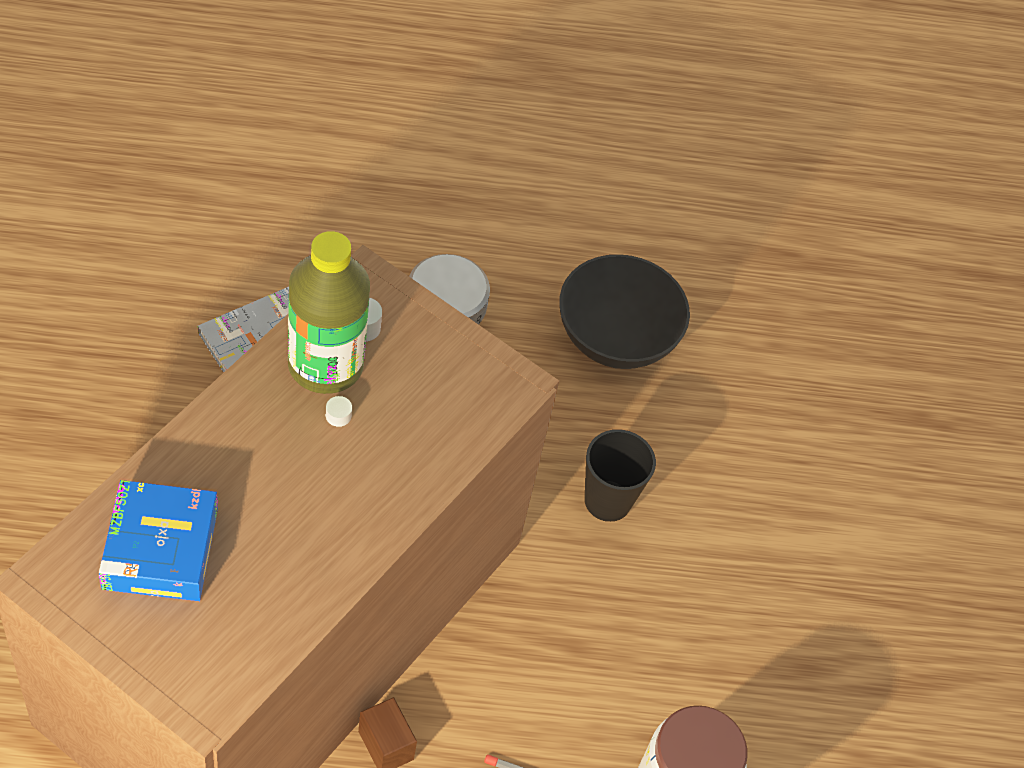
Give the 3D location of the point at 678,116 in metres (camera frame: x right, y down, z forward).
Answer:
(0.191, -0.307, 2.036)

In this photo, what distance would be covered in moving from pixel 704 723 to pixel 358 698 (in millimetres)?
298

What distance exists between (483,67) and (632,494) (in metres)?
0.615

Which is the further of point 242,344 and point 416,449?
point 242,344

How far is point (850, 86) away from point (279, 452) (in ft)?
3.225

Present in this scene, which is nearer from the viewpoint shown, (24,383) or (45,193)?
(24,383)

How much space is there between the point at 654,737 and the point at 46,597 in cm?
51.5

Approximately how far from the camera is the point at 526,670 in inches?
64.26

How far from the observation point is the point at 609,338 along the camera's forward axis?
1846 mm

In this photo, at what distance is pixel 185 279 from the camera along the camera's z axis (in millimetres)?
1831

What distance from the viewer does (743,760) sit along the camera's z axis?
4.816 ft

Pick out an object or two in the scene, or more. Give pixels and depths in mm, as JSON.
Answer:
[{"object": "block", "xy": [387, 735], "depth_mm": 1534}, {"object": "bottle", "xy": [328, 316], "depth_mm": 1363}]

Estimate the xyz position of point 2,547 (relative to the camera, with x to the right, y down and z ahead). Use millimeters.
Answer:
(-472, 151, 1640)

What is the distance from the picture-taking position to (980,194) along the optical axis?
202.3cm

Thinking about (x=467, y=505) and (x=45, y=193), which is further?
(x=45, y=193)

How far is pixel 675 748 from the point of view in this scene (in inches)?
57.75

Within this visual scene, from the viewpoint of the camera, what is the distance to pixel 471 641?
5.387 feet

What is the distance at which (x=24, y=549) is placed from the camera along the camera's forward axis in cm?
164.2
